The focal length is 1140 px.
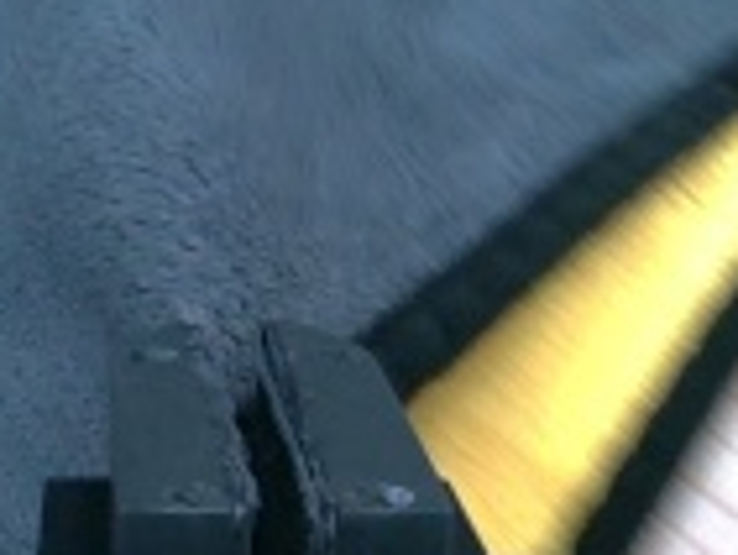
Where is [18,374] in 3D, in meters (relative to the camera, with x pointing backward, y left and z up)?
(-0.135, 0.043, -0.012)

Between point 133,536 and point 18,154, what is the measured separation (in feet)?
0.31

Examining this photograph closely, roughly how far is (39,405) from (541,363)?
0.07 metres

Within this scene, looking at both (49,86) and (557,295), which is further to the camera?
(557,295)

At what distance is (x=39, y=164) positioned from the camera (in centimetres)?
15.2

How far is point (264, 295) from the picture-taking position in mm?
143

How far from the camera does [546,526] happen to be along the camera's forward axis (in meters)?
0.16

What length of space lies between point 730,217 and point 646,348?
0.03 meters

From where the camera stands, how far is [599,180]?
0.607 ft

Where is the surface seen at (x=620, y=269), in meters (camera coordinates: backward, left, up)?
(-0.181, -0.036, 0.001)

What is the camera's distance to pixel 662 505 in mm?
160

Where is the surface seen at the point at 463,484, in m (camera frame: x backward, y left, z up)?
(-0.159, -0.012, -0.028)

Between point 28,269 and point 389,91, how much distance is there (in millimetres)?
65

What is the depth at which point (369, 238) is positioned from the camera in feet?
0.55

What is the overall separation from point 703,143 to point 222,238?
0.288 feet

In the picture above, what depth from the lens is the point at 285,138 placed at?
164 mm

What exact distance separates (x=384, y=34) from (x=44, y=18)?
53 millimetres

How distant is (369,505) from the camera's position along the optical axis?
74 millimetres

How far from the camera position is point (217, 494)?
7.6cm
